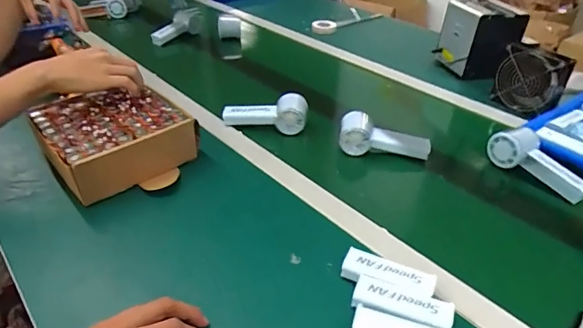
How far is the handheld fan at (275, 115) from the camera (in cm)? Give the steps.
Endpoints: (224, 107), (306, 118)
Actual size ≈ 15.5 cm
Size in the image = √((306 − 224)² + (118 − 107)²) = 83 px
Focal length ≈ 420 px
Depth = focal length × actual size ÷ size in the image = 420 × 15.5 ÷ 83 = 78.4 cm
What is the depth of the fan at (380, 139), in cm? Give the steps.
Endpoints: (338, 136), (430, 141)
Actual size ≈ 15.5 cm
Size in the image = √((430 − 338)² + (141 − 136)²) = 92 px
Depth = focal length × actual size ÷ size in the image = 420 × 15.5 ÷ 92 = 70.8 cm
